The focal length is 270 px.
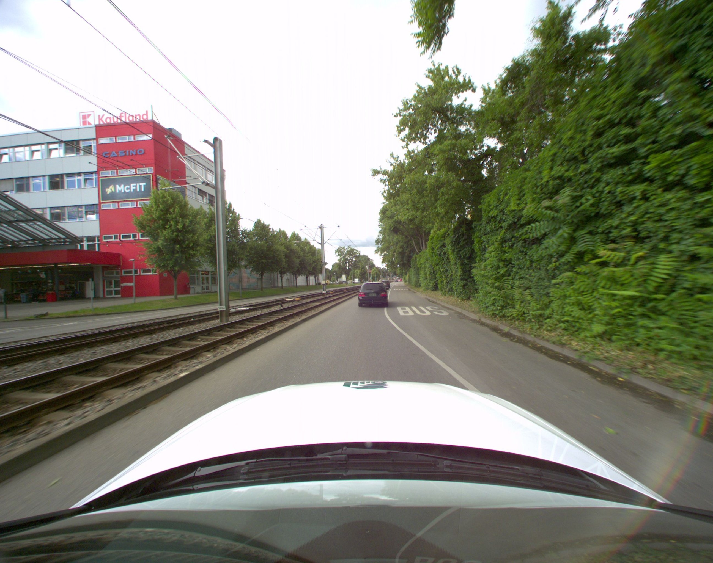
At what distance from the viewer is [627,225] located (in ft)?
14.5

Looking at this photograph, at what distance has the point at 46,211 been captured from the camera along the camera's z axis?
116ft

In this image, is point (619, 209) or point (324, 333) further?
point (324, 333)

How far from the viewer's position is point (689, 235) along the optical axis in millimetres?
3558

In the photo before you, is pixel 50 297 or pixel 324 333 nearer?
pixel 324 333

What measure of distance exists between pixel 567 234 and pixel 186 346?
886 cm

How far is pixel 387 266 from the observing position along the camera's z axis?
223ft

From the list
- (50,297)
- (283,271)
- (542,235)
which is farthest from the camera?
(283,271)

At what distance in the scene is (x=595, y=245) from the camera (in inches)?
194

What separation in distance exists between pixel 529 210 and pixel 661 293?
3.20 metres

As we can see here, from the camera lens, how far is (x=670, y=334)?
12.0 ft

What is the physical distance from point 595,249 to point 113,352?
1055 cm

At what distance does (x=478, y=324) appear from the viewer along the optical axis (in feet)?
28.9

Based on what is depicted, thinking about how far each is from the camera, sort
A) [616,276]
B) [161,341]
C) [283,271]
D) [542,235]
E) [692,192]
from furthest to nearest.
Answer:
[283,271] > [161,341] > [542,235] > [616,276] > [692,192]

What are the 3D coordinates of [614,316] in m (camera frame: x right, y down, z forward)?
(4.33, 0.61, 4.56)

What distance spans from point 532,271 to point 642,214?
3.35 metres

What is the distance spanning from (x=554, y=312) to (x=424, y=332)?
3.11 m

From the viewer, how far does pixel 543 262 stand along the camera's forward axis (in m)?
6.77

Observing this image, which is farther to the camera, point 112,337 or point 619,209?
point 112,337

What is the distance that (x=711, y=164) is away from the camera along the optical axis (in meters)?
3.21

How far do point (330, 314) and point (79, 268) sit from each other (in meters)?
42.0

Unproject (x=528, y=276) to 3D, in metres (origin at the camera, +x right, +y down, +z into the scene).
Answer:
(4.53, -0.10, 7.22)

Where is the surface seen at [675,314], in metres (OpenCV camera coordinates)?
(4.40, 0.48, 3.73)
